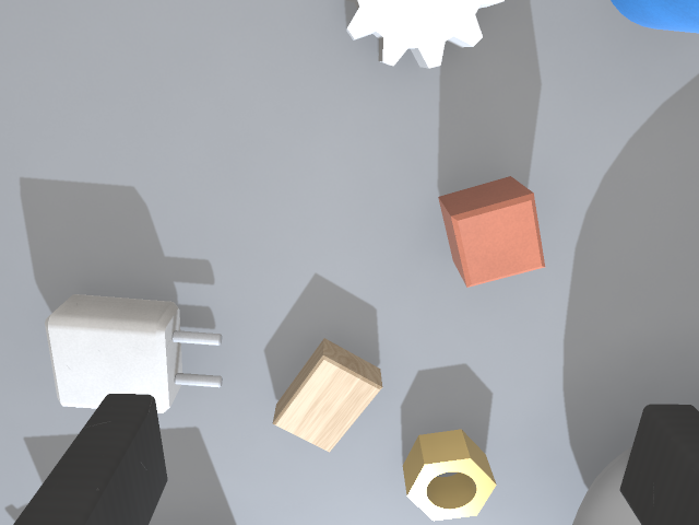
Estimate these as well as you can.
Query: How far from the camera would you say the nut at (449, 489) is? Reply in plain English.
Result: The depth is 8.6 inches.
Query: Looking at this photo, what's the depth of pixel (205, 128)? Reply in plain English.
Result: Its depth is about 6.5 inches.
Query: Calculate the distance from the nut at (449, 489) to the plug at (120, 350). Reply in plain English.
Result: Somewhere around 5.9 inches.
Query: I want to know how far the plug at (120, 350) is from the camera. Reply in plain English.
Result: I'd say 6.8 inches.
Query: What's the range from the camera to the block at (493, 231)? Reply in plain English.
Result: 6.0 inches or so.
